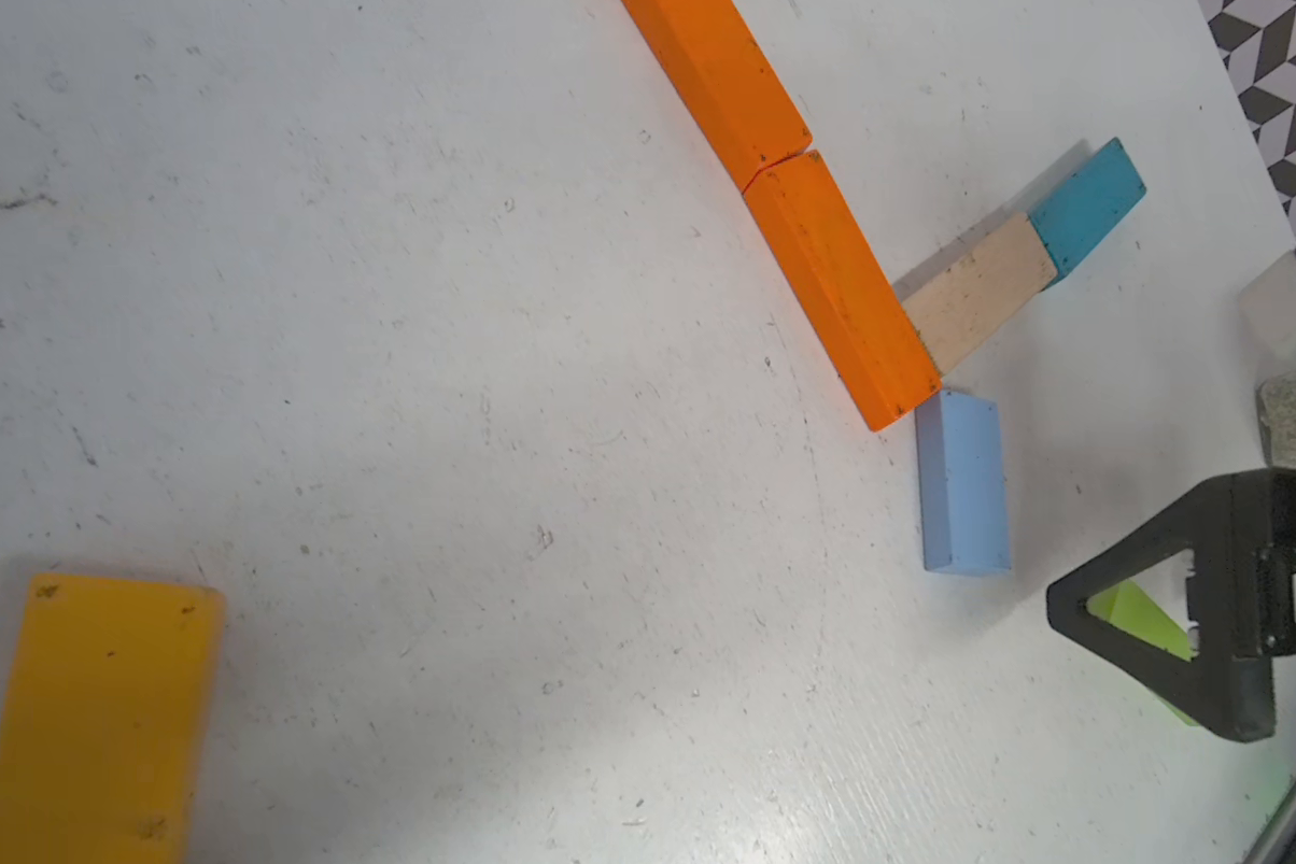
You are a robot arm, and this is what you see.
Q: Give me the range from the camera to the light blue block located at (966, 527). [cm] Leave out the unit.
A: 25.7
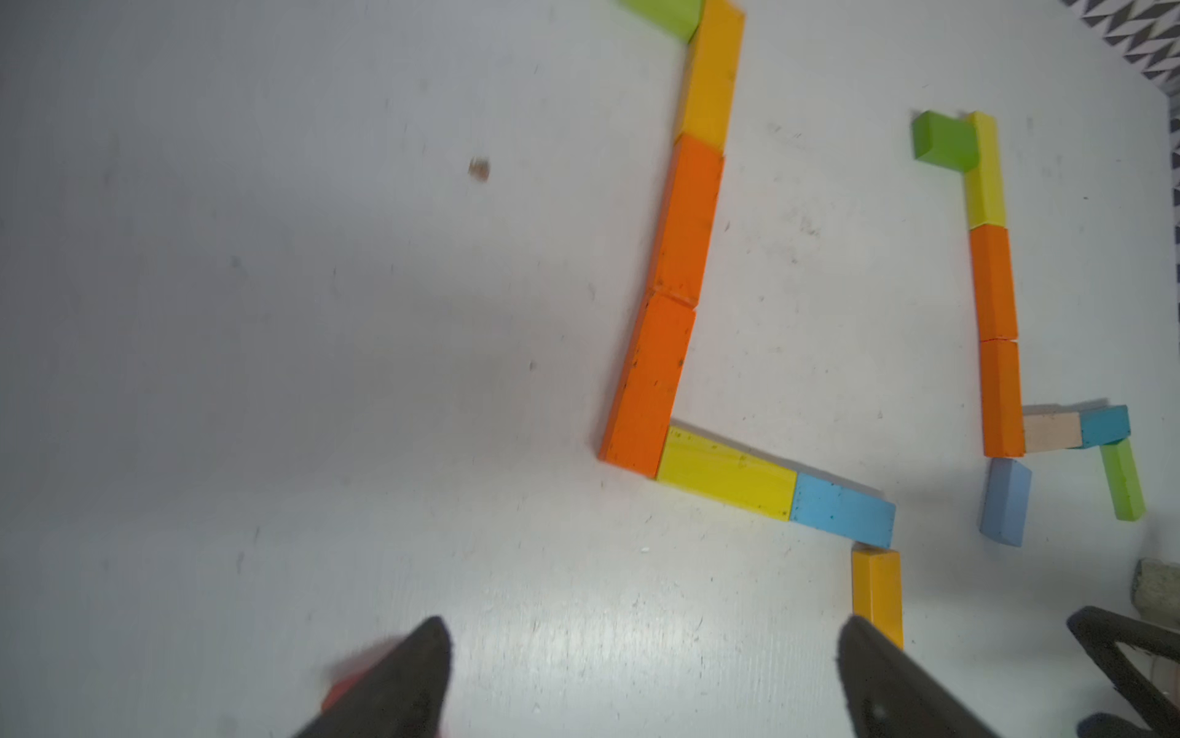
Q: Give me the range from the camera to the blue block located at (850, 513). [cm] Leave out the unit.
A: 26.6
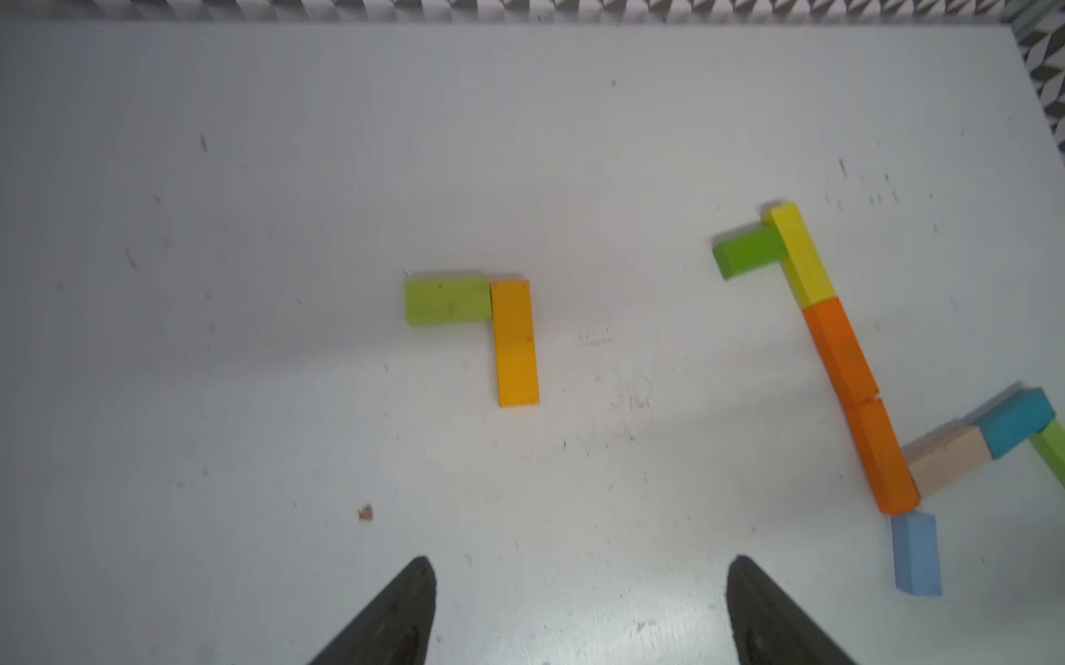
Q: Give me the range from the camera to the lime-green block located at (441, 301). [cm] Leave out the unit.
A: 27.1
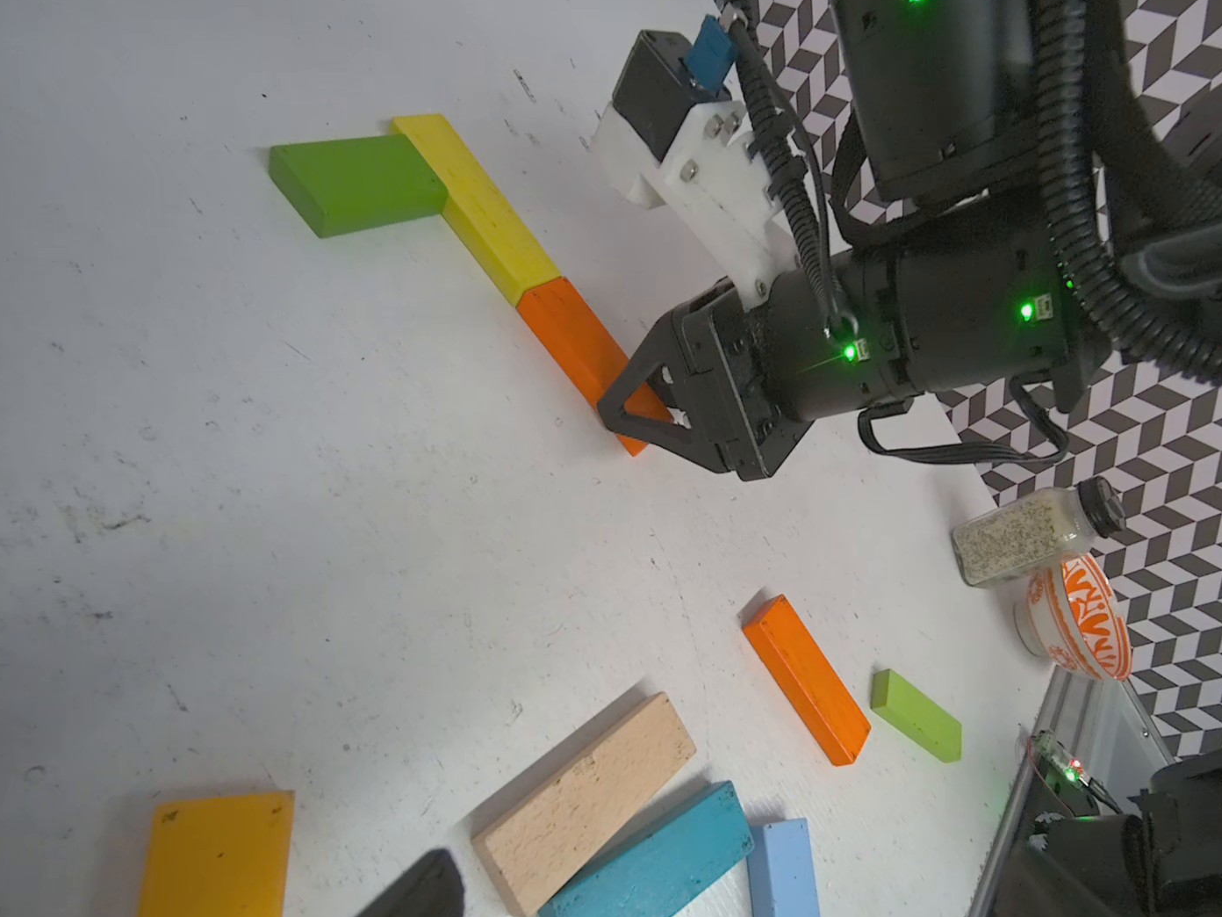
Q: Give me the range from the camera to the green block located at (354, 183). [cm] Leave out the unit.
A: 24.5
